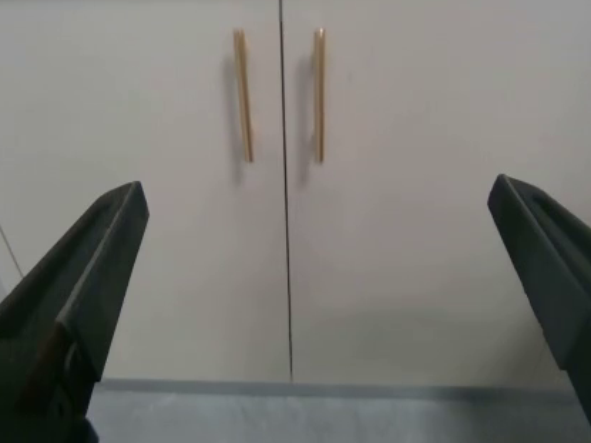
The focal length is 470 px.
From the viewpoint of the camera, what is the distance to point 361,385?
0.80 meters

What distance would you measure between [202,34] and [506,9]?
297 mm

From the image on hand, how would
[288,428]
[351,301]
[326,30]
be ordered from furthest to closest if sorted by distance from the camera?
1. [288,428]
2. [351,301]
3. [326,30]

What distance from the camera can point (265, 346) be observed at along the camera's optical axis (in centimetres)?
74.3

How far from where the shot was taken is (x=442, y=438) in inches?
32.92

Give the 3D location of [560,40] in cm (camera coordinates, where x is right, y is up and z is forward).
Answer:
(26.4, 18.0, 45.8)

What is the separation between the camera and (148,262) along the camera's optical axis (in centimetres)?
64.2

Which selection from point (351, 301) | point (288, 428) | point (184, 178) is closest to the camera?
point (184, 178)

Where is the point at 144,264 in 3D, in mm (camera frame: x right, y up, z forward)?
(-211, -60, 643)

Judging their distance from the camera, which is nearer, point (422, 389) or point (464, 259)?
point (464, 259)

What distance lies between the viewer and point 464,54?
0.47 m

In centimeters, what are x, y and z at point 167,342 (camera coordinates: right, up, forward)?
(-20.6, -19.5, 74.1)

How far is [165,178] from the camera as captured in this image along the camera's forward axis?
0.56 metres

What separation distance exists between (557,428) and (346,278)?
0.54 metres

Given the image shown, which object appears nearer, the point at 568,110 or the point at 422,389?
the point at 568,110

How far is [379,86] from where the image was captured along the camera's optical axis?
1.608ft

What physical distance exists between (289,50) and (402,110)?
5.44 inches

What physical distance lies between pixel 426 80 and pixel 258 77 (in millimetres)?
177

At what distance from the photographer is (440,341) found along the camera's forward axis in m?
0.73

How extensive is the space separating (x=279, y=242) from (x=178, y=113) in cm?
21.3

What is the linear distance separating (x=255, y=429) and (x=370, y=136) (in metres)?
0.59

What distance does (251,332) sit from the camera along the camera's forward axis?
0.72 m
